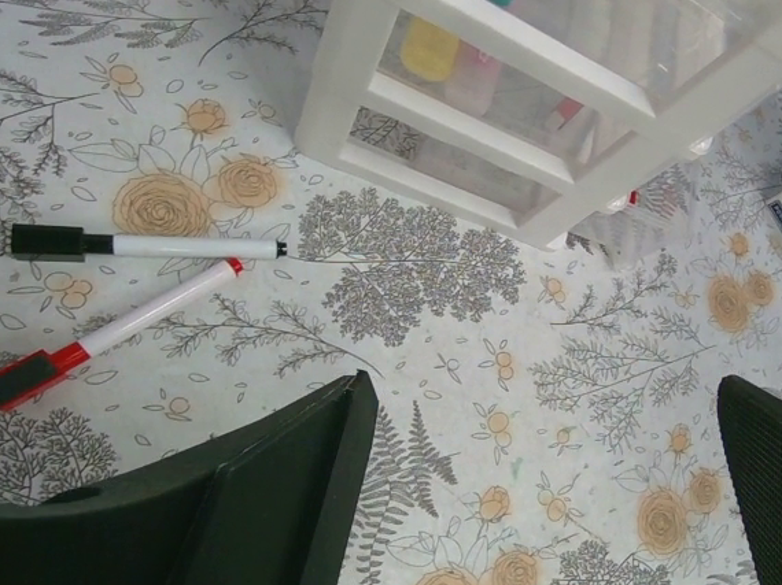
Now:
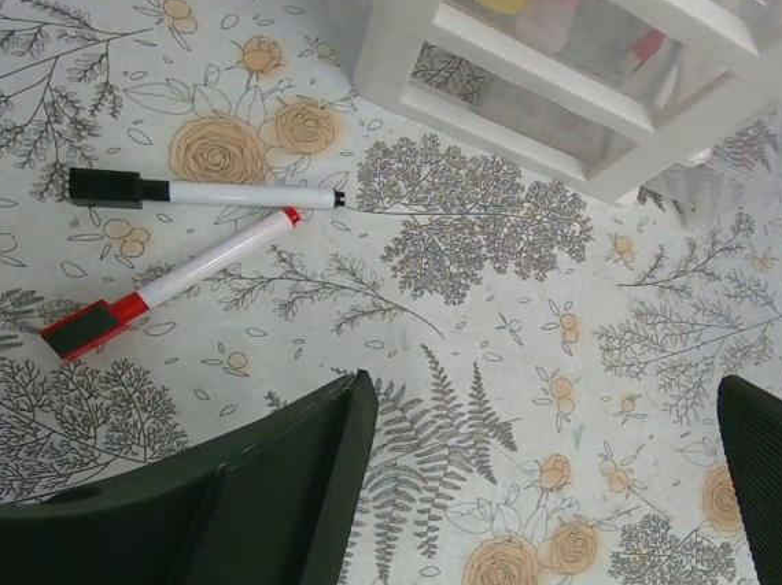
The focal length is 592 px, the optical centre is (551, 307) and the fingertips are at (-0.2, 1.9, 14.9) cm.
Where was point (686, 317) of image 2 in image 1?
[616, 352]
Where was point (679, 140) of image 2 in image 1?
[596, 191]
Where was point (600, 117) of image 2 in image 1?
[524, 171]
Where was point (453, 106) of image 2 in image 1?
[390, 161]
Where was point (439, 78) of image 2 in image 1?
[377, 136]
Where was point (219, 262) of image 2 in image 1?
[161, 311]
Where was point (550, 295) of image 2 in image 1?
[486, 334]
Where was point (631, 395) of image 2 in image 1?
[566, 427]
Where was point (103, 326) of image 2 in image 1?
[42, 376]
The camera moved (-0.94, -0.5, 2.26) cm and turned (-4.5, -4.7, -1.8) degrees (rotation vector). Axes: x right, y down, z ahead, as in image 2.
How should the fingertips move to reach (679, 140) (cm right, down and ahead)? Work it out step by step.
Same point in image 1: (596, 191)
Lens distortion: small
Corrected for the turn = (596, 191) rotated by (4.5, 4.7, 1.8) degrees = (651, 143)
Parallax in x = 651 - 679 = -28 px
Pixels from centre = 651 - 551 = 100 px
Depth = (focal length * move right - pixels from centre * move ahead) / parallax = (592 * (-0.94) - 100 * 2.26) / (-28) = (-556.48 - 226) / (-28) = -782.48 / (-28) = 27.9 cm
Right of the camera = (x - centre x) * depth / focal length = (679 - 551) * 27.9 / 592 = 6.0 cm
Down from the camera = (y - centre y) * depth / focal length = (140 - 307) * 27.9 / 592 = -7.9 cm
From the fingertips = (right, down, depth) - fingertips = (6.0, -7.9, 27.9) - (-0.2, 1.9, 14.9) = (6.2, -9.8, 13.0) cm
Between the fingers? no
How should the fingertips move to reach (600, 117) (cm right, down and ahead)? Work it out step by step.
Same point in image 1: (524, 171)
Lens distortion: small
Corrected for the turn = (524, 171) rotated by (4.5, 4.7, 1.8) degrees = (578, 121)
Parallax in x = 578 - 600 = -22 px
Pixels from centre = 578 - 551 = 27 px
Depth = (focal length * move right - pixels from centre * move ahead) / parallax = (592 * (-0.94) - 27 * 2.26) / (-22) = (-556.48 - 61.02) / (-22) = -617.5 / (-22) = 28.1 cm
Right of the camera = (x - centre x) * depth / focal length = (600 - 551) * 28.1 / 592 = 2.3 cm
Down from the camera = (y - centre y) * depth / focal length = (117 - 307) * 28.1 / 592 = -9.0 cm
From the fingertips = (right, down, depth) - fingertips = (2.3, -9.0, 28.1) - (-0.2, 1.9, 14.9) = (2.5, -10.9, 13.2) cm
Between the fingers? no
